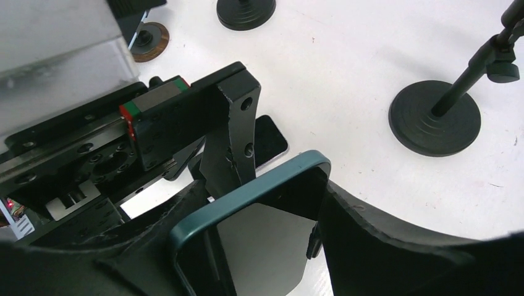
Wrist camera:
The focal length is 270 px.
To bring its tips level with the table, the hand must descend 22.1 cm.
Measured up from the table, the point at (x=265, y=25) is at 0.0 cm.
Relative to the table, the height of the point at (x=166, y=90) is 27.7 cm.
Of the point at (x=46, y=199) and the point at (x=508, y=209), the point at (x=508, y=209) is lower.
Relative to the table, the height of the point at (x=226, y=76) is 26.6 cm.
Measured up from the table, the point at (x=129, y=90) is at 28.3 cm.
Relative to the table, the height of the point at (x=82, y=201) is 25.2 cm.
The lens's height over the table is 36.5 cm.
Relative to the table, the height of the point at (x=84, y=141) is 28.3 cm.
